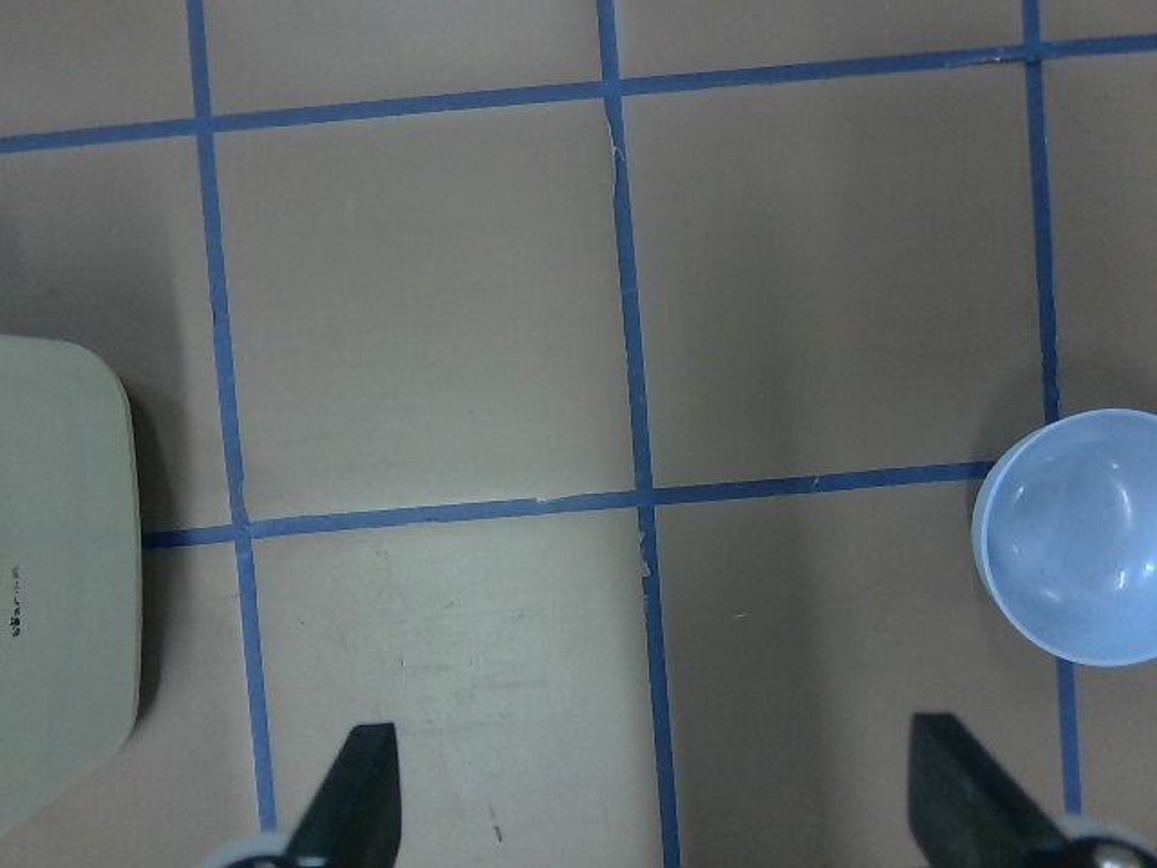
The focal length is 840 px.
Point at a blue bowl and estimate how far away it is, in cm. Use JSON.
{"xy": [1067, 507], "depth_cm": 48.3}
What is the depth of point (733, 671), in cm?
49.7
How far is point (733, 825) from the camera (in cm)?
50.1
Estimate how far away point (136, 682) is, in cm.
48.3
